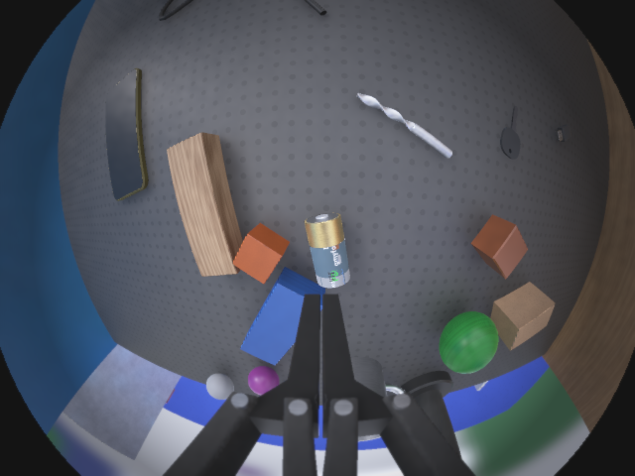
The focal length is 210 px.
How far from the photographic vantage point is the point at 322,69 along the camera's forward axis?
4.72 inches

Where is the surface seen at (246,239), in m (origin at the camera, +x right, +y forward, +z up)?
(-0.049, 0.138, -0.001)

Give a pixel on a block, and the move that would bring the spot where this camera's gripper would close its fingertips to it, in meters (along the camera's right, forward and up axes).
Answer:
[260, 252], offset (-0.041, 0.045, 0.023)

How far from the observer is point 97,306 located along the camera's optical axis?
252 millimetres

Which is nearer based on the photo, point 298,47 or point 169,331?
point 298,47

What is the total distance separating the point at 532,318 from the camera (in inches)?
4.87

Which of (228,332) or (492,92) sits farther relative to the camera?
(228,332)

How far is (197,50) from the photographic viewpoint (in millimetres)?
111

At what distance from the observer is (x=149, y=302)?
0.700 ft

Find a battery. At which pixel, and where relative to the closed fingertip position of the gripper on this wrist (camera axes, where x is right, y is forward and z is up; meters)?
(327, 249), offset (0.005, 0.044, 0.026)

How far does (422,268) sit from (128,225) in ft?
1.047

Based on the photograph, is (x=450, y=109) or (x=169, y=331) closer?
(x=450, y=109)

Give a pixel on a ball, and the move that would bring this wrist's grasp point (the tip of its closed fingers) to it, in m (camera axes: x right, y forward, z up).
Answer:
(468, 342), offset (0.133, 0.040, -0.060)

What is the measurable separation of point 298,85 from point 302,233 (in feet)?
0.380

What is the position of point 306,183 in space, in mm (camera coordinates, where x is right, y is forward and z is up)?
(-8, 151, 40)

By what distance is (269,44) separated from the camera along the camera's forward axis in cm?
11.2

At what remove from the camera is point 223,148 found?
0.144 m

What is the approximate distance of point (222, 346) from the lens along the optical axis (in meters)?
0.223

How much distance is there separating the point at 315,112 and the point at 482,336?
23.3cm

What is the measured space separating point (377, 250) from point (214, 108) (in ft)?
0.586
